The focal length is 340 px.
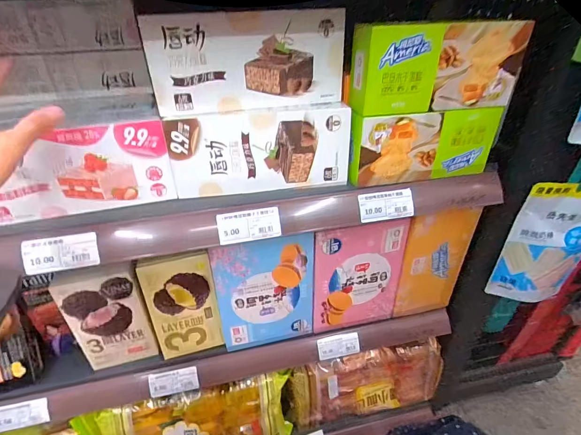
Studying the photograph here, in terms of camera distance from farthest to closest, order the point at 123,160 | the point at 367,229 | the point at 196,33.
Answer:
the point at 367,229, the point at 123,160, the point at 196,33

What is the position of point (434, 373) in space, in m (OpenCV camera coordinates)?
(0.297, 0.324, 0.695)

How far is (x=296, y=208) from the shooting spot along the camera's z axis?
1.583ft

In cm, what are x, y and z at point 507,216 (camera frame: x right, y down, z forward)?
(33.1, -0.2, 51.3)

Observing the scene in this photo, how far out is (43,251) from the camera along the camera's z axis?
381mm

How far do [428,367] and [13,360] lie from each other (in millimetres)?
736

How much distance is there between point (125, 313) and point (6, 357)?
194 mm

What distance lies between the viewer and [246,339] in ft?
1.882

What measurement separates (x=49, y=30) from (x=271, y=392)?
64.3 centimetres

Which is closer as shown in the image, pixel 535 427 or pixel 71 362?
pixel 71 362

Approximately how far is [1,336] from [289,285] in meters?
0.444

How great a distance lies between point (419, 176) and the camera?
1.519 ft

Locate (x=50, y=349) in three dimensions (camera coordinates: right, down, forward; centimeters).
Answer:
(-40.4, 22.2, 56.6)

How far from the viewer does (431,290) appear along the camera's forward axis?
612mm

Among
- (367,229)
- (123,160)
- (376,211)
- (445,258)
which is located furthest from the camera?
(445,258)

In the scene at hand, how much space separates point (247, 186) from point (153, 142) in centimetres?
12.5

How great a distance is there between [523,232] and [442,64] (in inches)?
11.43

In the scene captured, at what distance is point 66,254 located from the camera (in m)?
0.385

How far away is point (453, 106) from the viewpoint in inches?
16.29

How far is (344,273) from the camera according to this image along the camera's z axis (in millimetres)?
548

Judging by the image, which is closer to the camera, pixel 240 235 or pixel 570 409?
pixel 240 235

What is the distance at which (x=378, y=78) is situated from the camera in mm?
382
